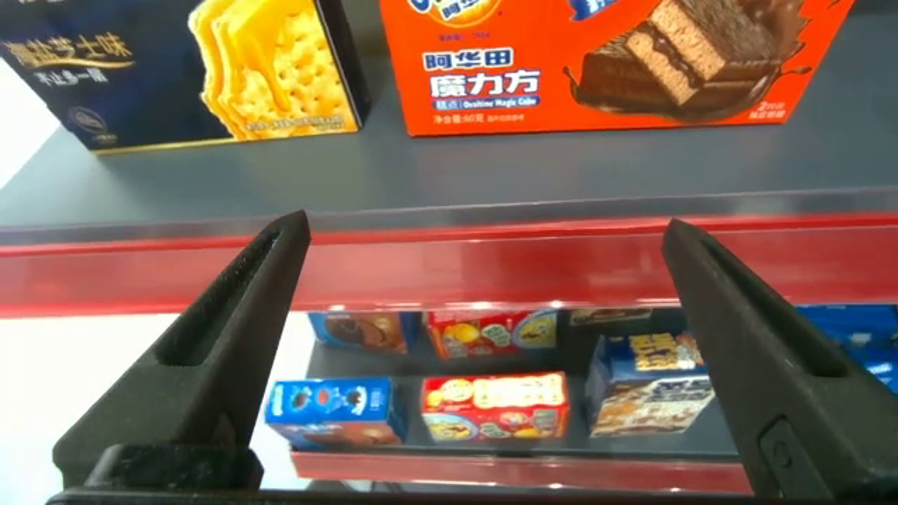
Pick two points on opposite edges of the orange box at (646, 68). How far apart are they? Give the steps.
Physical size ≈ 18.3 cm
Endpoints: (394, 68), (815, 68)
Size in the image = 815 − 394 = 421 px
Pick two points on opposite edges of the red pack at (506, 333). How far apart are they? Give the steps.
Physical size ≈ 14.9 cm
Endpoints: (431, 335), (556, 333)
Size in the image = √((556 − 431)² + (335 − 333)²) = 125 px
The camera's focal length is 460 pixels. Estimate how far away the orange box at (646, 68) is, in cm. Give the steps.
Depth = focal length × physical size ÷ size in the image = 460 × 18.3 ÷ 421 = 20.0 cm
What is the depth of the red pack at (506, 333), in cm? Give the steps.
Depth = focal length × physical size ÷ size in the image = 460 × 14.9 ÷ 125 = 54.8 cm
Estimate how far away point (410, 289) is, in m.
0.214
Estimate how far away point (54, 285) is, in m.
0.228
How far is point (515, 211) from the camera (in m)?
0.203
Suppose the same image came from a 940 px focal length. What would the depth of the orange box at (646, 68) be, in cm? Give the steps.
Depth = focal length × physical size ÷ size in the image = 940 × 18.3 ÷ 421 = 40.9 cm
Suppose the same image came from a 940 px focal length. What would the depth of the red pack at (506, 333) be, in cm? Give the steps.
Depth = focal length × physical size ÷ size in the image = 940 × 14.9 ÷ 125 = 112.0 cm
